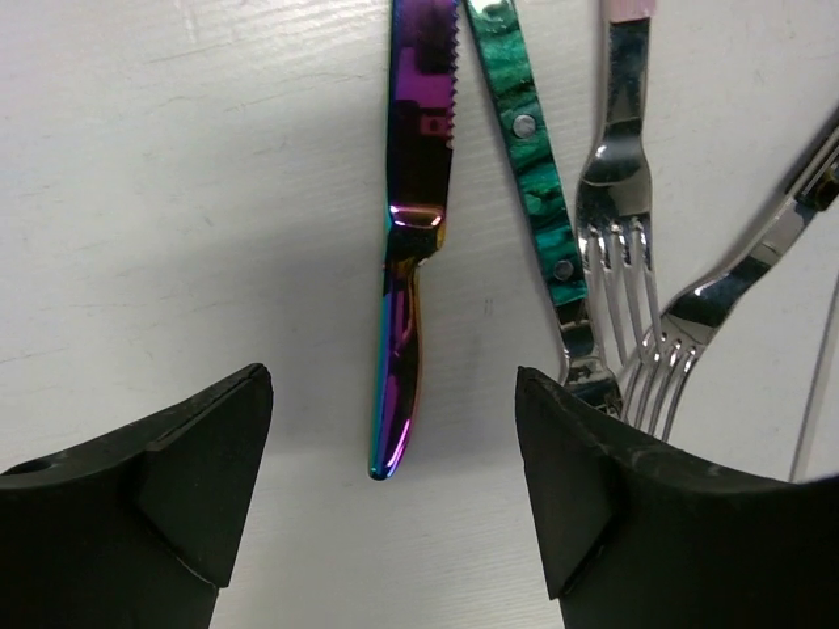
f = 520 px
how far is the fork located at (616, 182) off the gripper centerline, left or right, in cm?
Right: 7.0 cm
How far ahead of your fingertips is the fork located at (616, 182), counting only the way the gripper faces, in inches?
Around 2.1 in
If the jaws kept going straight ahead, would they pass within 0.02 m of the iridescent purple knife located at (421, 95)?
No
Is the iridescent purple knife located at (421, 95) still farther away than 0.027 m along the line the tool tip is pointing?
Yes
